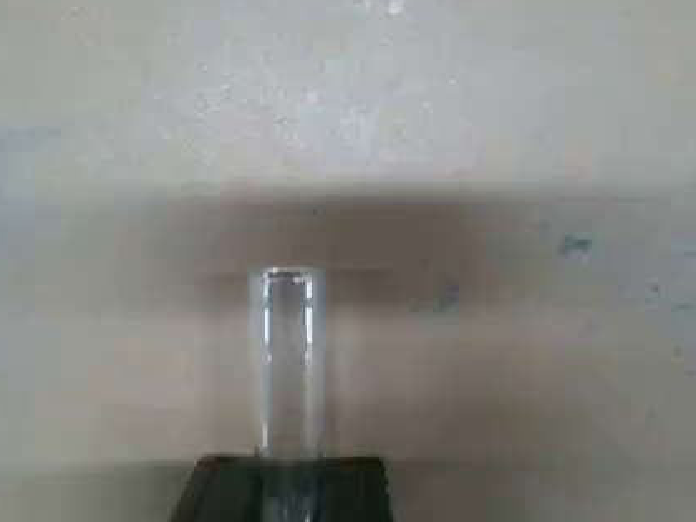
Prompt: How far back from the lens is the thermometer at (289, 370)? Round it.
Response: 6 inches.

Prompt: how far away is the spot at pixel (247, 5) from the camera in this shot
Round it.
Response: 6 inches.

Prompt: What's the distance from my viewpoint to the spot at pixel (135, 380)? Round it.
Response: 6 inches.

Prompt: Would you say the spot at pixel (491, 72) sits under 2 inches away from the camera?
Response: No.

